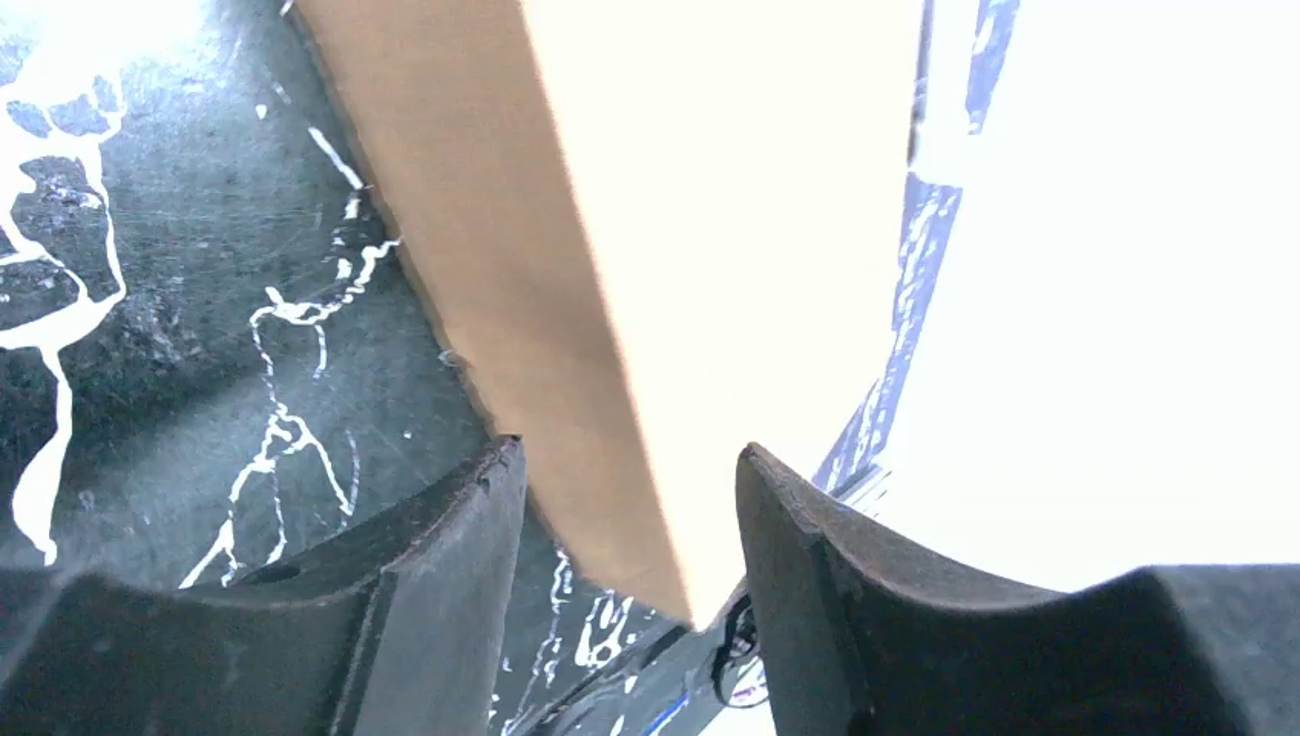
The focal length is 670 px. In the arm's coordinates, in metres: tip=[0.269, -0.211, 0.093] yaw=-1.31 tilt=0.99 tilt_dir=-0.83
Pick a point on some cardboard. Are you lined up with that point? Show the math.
Cardboard: at (638, 154)
Going straight down, the gripper lands at: (420, 364)
Offset right in the picture ~ 0.016 m
Offset up in the picture ~ 0.062 m
Picture right, in the arm's axes = (cos(yaw), sin(yaw)) = (cos(-1.31), sin(-1.31)) = (0.258, -0.966)
Picture up, in the arm's axes = (-sin(yaw), cos(yaw)) = (0.966, 0.258)
Move = offset right * picture right + offset up * picture up = 0.016 * (0.258, -0.966) + 0.062 * (0.966, 0.258) = (0.064, 0.001) m
Goal = tip + move = (0.269, -0.211) + (0.064, 0.001) = (0.333, -0.210) m
Distance to move = sqrt(0.064**2 + 0.001**2) = 0.064 m
Lined up (within 0.02 m)? 0.064 >= 0.02, so no
